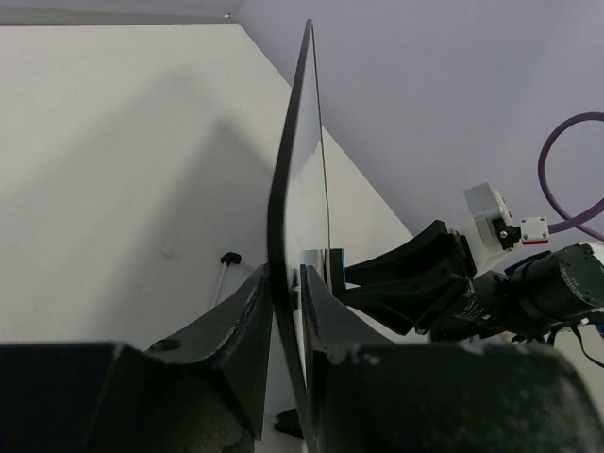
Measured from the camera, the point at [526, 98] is 78 cm away.
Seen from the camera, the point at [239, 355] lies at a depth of 7 cm.
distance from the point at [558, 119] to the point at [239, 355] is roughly 95 cm
